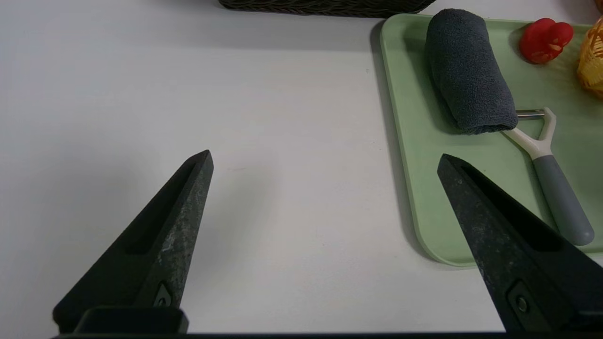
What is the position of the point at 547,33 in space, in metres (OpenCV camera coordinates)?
(0.269, -0.151, 0.327)

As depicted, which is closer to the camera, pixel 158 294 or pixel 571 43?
pixel 158 294

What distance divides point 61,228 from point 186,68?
0.17m

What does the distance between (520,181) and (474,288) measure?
0.12m

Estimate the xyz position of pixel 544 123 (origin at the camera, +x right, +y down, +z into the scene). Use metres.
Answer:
(0.262, -0.052, 0.322)

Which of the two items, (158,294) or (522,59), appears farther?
(522,59)

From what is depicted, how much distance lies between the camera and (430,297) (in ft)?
0.82

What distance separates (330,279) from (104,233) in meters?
0.18

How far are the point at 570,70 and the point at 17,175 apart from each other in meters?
0.57

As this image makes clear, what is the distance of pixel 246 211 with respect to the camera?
254 mm

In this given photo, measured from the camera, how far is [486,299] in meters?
0.26

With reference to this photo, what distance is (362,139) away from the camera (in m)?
0.29

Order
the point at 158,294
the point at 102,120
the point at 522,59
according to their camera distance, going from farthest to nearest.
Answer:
the point at 522,59
the point at 102,120
the point at 158,294

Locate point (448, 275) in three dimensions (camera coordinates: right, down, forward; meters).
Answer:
(0.126, 0.089, 0.258)

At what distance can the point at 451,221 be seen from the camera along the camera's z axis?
272mm

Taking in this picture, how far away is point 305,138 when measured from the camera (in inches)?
11.14

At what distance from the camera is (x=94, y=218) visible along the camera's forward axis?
23.6 centimetres

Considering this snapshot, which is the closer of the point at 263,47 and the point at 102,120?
the point at 102,120

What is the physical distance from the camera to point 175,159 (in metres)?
0.26

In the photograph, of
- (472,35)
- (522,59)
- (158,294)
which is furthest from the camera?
(522,59)

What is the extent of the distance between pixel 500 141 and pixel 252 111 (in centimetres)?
25.4

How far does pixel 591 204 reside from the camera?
0.30 meters
